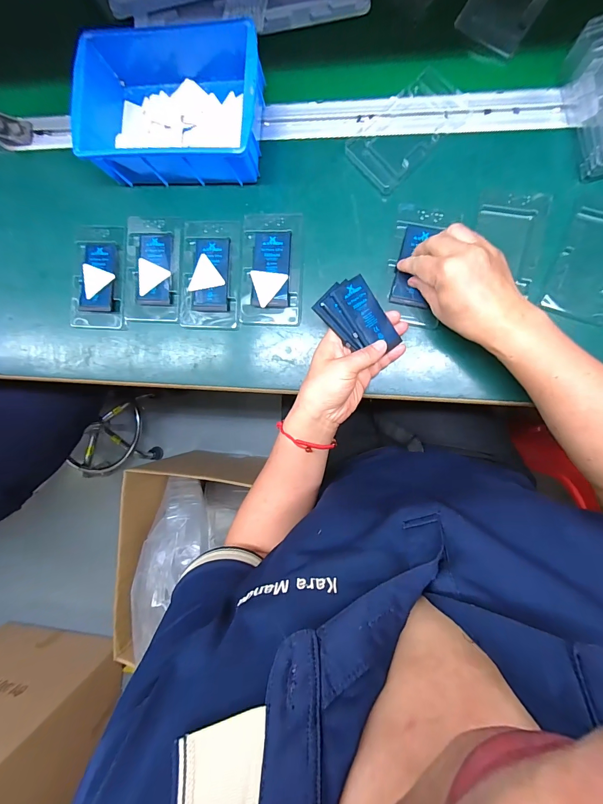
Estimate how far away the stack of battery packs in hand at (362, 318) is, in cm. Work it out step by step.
Edges: (343, 280), (388, 351)
Actual size ≈ 9.0 cm
Apparent size = √((388 - 343)² + (351 - 280)²) = 84 px
Focal length ≈ 340 px
Depth = focal length × actual size / apparent size = 340 × 9.0 / 84 = 36.4 cm
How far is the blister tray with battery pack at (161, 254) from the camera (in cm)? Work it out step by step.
Edges: (154, 218), (150, 322)
Actual size ≈ 12.9 cm
Apparent size = √((154 - 150)² + (322 - 218)²) = 104 px
Depth = focal length × actual size / apparent size = 340 × 12.9 / 104 = 42.2 cm
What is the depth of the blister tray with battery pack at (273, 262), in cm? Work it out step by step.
Edges: (273, 214), (270, 325)
Actual size ≈ 13.2 cm
Apparent size = √((273 - 270)² + (325 - 214)²) = 111 px
Depth = focal length × actual size / apparent size = 340 × 13.2 / 111 = 40.4 cm
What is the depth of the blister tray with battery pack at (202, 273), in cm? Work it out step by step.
Edges: (211, 221), (208, 328)
Actual size ≈ 13.0 cm
Apparent size = √((211 - 208)² + (328 - 221)²) = 107 px
Depth = focal length × actual size / apparent size = 340 × 13.0 / 107 = 41.3 cm
